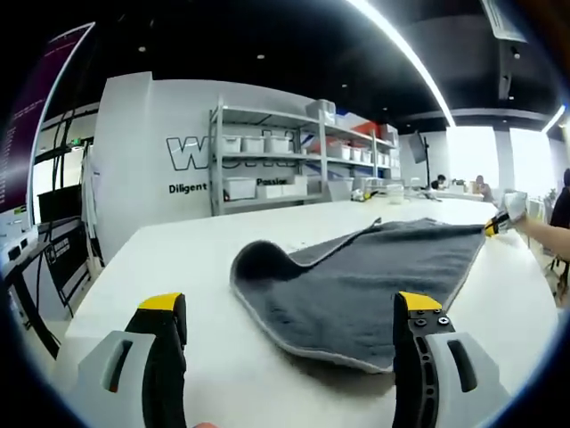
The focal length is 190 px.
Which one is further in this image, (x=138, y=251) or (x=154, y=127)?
(x=154, y=127)

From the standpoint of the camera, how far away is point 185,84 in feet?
6.39

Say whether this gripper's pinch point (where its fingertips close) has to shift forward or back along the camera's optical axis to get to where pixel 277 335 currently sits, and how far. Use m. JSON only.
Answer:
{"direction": "forward", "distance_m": 0.031}

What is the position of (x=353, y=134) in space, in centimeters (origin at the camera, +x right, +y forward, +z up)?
(121.2, 319.3, 147.8)

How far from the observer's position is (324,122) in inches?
105.07

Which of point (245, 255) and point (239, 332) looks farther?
point (245, 255)

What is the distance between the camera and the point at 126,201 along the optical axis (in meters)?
1.71

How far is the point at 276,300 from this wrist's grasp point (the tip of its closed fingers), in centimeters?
11.0

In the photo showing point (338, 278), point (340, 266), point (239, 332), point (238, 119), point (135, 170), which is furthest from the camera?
point (238, 119)

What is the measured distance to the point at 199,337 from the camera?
0.15 meters

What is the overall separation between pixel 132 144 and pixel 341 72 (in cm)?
317.8

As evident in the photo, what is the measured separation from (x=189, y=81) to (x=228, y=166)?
1486 millimetres

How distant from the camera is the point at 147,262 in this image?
327 millimetres

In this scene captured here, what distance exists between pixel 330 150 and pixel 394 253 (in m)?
3.07

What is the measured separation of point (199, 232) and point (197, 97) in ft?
8.10

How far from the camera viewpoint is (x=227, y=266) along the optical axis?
0.34m

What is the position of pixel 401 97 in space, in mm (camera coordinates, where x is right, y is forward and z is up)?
(2387, 2926, 2442)

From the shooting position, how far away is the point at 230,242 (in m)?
0.48

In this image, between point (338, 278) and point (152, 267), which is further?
point (152, 267)

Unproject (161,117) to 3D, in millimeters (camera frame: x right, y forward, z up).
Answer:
(-1686, 1857, 1271)

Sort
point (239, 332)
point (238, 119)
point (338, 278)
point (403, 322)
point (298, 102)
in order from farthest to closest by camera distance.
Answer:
point (298, 102)
point (238, 119)
point (338, 278)
point (239, 332)
point (403, 322)

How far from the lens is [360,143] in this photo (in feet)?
12.90

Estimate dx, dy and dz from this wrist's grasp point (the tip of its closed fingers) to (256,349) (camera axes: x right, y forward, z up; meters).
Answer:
(-0.027, 0.019, -0.077)

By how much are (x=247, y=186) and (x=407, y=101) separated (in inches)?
153.89

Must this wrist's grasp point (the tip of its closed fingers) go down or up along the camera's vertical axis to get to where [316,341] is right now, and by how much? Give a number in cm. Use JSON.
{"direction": "down", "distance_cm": 6.9}

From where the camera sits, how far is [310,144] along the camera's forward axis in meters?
3.25

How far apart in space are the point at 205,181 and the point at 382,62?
10.450 feet
